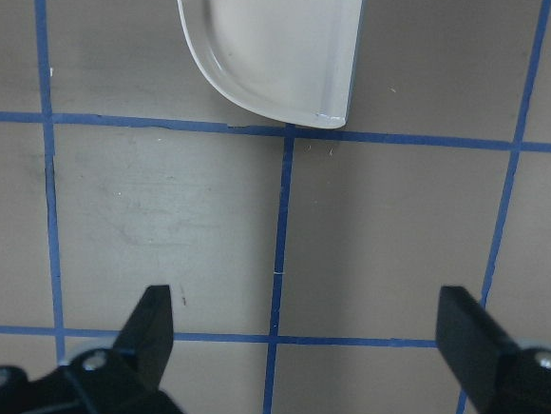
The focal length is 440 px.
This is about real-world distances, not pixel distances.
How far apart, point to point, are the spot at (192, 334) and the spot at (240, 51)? around 31 centimetres
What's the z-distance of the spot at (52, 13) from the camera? around 40 centimetres
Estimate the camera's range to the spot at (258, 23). around 41 centimetres
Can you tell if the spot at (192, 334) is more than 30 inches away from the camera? no
